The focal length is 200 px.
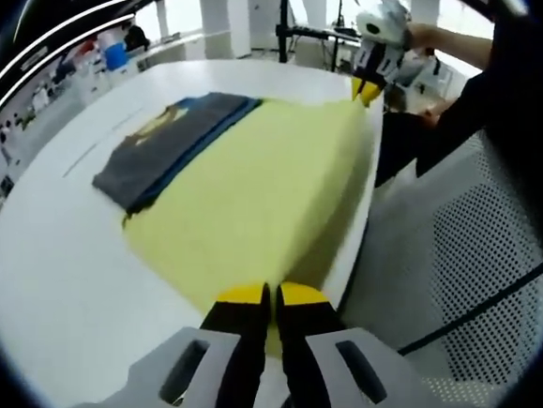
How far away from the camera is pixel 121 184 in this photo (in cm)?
23.5

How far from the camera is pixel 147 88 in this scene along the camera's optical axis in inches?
20.30

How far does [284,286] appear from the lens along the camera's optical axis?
0.109 m

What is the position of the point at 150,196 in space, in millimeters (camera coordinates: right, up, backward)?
(-151, 9, -216)

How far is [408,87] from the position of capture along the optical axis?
1045 mm

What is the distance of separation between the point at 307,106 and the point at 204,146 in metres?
0.219

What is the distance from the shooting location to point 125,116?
39.5 cm

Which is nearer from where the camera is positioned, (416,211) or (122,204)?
(416,211)

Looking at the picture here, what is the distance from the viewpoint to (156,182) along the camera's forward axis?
0.227 m

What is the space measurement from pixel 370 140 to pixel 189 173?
11.41 inches

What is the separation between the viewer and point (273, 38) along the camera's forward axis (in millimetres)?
3349

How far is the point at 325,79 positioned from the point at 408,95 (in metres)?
1.149

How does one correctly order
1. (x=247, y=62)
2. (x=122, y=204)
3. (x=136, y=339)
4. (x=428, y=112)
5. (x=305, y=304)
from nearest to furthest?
(x=305, y=304)
(x=136, y=339)
(x=122, y=204)
(x=247, y=62)
(x=428, y=112)

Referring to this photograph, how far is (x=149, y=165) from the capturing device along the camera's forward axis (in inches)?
9.91

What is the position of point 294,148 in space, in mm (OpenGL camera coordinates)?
(31, 74, -258)

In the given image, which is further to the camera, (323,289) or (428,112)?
(428,112)

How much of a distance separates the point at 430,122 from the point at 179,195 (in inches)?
45.36
